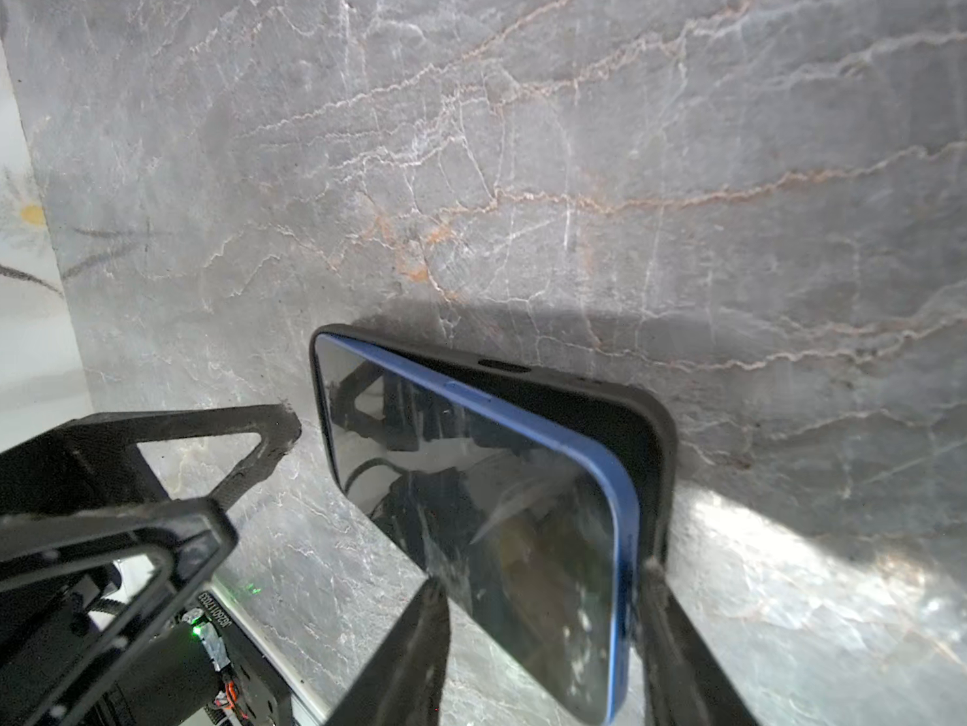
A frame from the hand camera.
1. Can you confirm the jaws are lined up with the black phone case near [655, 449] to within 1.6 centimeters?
no
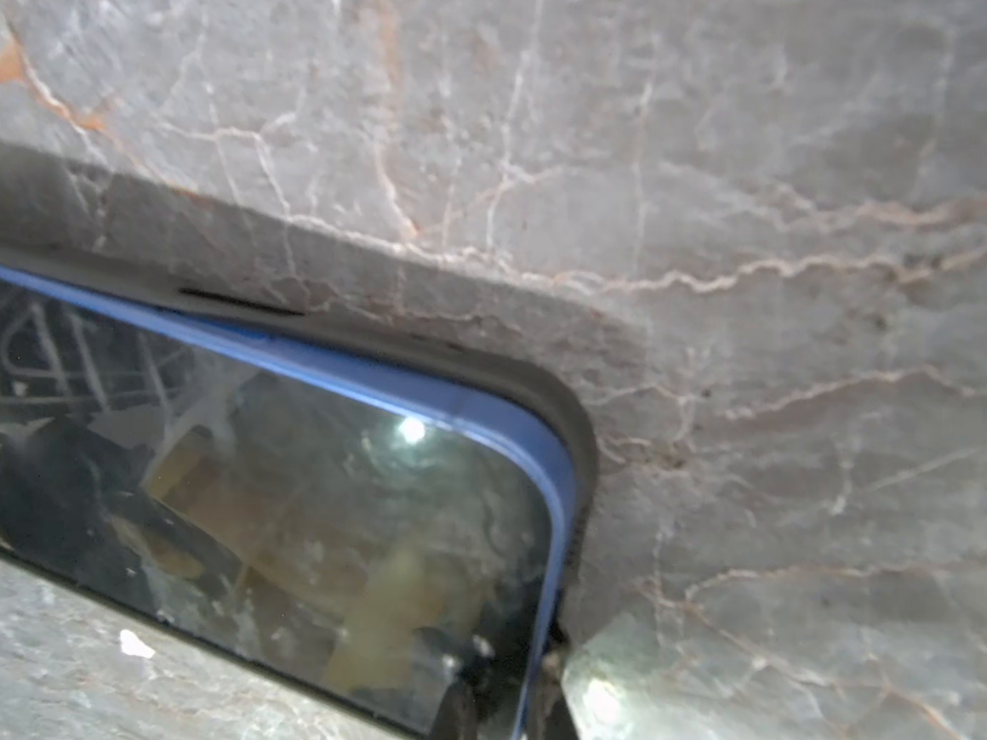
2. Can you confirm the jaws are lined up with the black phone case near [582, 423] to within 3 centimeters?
no
